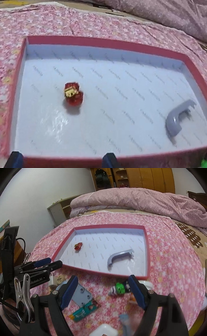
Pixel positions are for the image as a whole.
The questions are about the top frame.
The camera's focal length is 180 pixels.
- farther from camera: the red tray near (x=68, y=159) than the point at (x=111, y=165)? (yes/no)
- yes
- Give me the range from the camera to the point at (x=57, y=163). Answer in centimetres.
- around 13 cm
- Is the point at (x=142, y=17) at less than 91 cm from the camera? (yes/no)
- yes
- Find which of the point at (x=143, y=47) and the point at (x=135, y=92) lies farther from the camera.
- the point at (x=143, y=47)
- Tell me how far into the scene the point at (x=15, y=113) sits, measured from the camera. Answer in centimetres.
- around 17 cm
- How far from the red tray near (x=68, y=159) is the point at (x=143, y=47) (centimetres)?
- around 22 cm
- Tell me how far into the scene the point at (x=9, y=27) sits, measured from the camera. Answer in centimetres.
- around 34 cm
